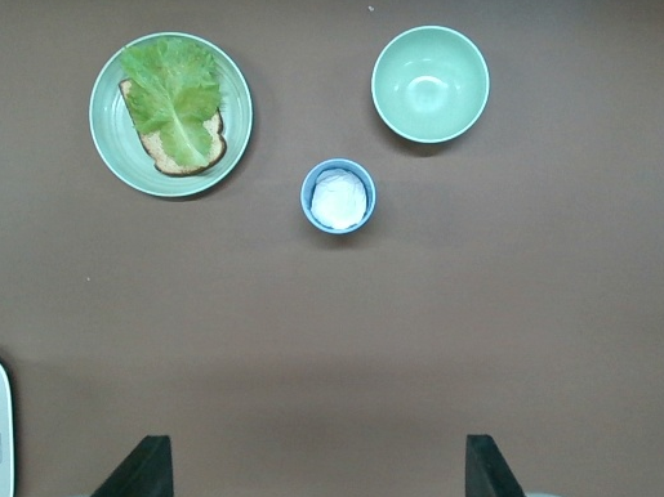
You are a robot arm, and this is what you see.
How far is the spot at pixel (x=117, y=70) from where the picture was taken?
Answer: 62.2 cm.
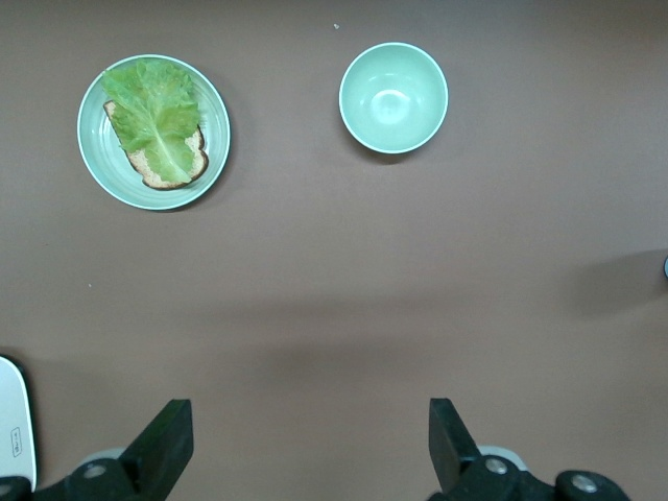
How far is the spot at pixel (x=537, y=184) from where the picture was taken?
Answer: 56.3 cm.
